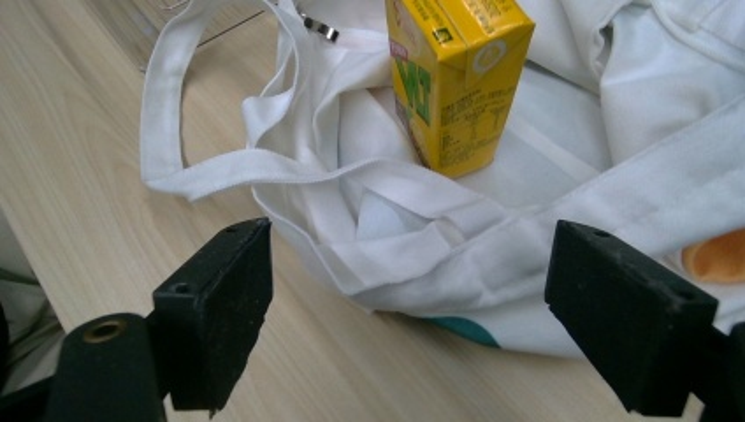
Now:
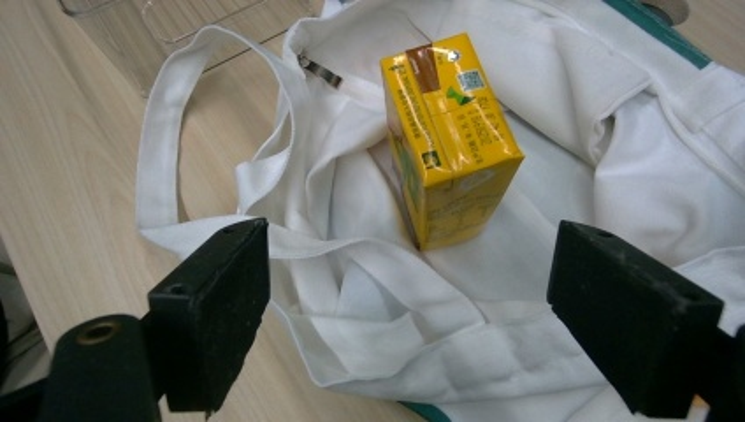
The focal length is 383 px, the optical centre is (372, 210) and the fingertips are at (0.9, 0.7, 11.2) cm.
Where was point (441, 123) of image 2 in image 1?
[448, 3]
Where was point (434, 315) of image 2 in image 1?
[460, 218]
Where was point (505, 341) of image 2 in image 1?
[536, 231]
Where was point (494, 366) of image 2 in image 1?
[528, 258]
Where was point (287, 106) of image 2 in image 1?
[290, 44]
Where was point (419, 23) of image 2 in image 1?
out of view
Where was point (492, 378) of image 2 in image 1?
[528, 272]
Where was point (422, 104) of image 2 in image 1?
out of view
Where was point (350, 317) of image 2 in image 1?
[371, 238]
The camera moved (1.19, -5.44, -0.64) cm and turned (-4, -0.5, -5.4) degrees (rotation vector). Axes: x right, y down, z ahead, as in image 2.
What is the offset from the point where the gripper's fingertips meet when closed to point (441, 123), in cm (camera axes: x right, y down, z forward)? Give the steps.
Match in image 1: (448, 3)
Lens distortion: small
With the camera's turn undone = (448, 3) rotated by (4, 0.5, 5.4) degrees = (476, -25)
Shift in y = -25 - 123 = -148 px
Pixels from centre = -25 - 210 = -235 px
Depth = (focal length × move down - pixels from centre × move ahead) / shift = (383 × (-5.44) - (-235) × (-0.64)) / (-148) = (-2083.52 - 150.4) / (-148) = -2233.92 / (-148) = 15.1 cm
Right of the camera = (x - centre x) × depth / focal length = (441 - 372) × 15.1 / 383 = 2.7 cm
Down from the camera = (y - centre y) × depth / focal length = (123 - 210) × 15.1 / 383 = -3.4 cm
Offset = (right, down, depth) - fingertips = (2.7, -3.4, 15.1) - (0.9, 0.7, 11.2) = (1.8, -4.1, 3.9) cm
Between the fingers? no
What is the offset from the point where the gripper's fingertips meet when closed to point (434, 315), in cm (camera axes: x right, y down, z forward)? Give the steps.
Match in image 1: (460, 218)
Lens distortion: small
With the camera's turn undone = (460, 218) rotated by (4, 0.5, 5.4) degrees = (464, 200)
Shift in y = 200 - 315 = -115 px
Pixels from centre = 200 - 210 = -10 px
Depth = (focal length × move down - pixels from centre × move ahead) / shift = (383 × (-5.44) - (-10) × (-0.64)) / (-115) = (-2083.52 - 6.4) / (-115) = -2089.92 / (-115) = 18.2 cm
Right of the camera = (x - centre x) × depth / focal length = (434 - 372) × 18.2 / 383 = 2.9 cm
Down from the camera = (y - centre y) × depth / focal length = (315 - 210) × 18.2 / 383 = 5.0 cm
Offset = (right, down, depth) - fingertips = (2.9, 5.0, 18.2) - (0.9, 0.7, 11.2) = (2.0, 4.3, 7.0) cm
Between the fingers? no
